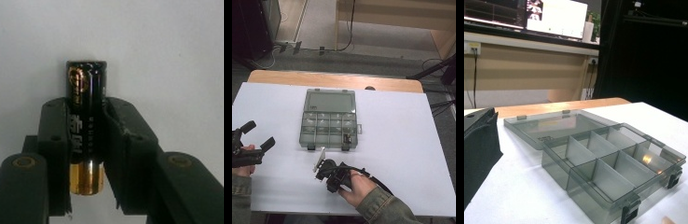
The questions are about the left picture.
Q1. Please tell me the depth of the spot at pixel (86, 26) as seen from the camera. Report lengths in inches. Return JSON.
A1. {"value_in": 3.9}

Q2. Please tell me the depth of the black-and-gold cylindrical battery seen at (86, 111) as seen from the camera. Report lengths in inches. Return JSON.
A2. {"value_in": 3.4}

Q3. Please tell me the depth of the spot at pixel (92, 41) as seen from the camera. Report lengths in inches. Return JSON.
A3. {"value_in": 4.0}

